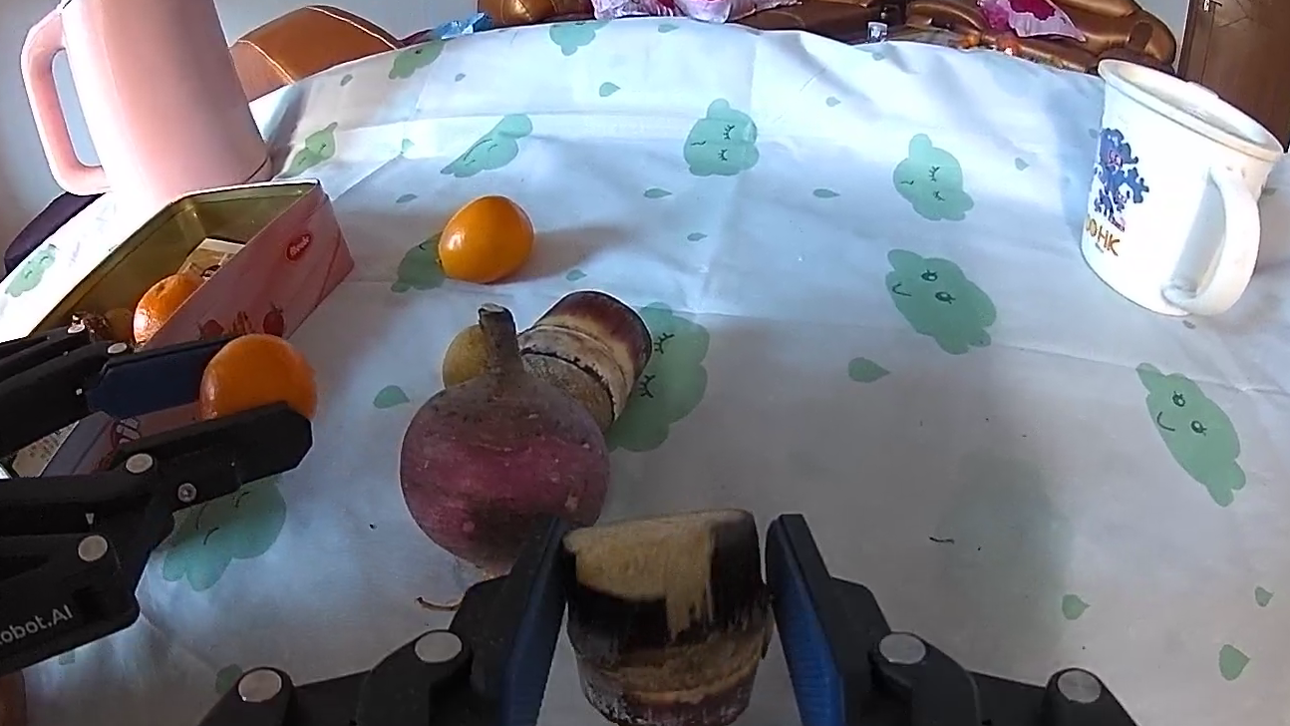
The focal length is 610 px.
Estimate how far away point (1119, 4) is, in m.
2.213
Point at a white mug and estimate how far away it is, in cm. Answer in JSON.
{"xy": [1163, 196], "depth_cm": 18.4}
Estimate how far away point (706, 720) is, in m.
0.098
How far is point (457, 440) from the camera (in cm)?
13.0
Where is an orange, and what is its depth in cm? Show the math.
Position in the image: (487, 236)
Opposite edges: (479, 283), (493, 195)
Apparent size = sqrt((493 - 479)^2 + (283 - 195)^2) = 89 px
Actual size ≈ 3.7 cm
Depth = focal length * actual size / apparent size = 610 * 3.7 / 89 = 25.4 cm
